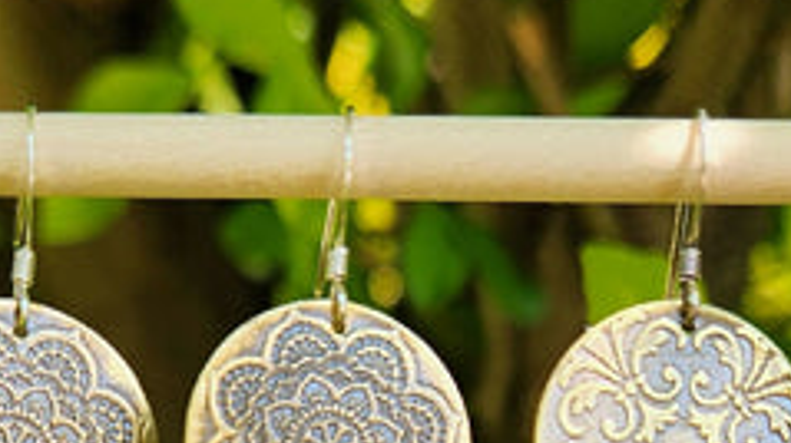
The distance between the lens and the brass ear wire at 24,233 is 24 cm.
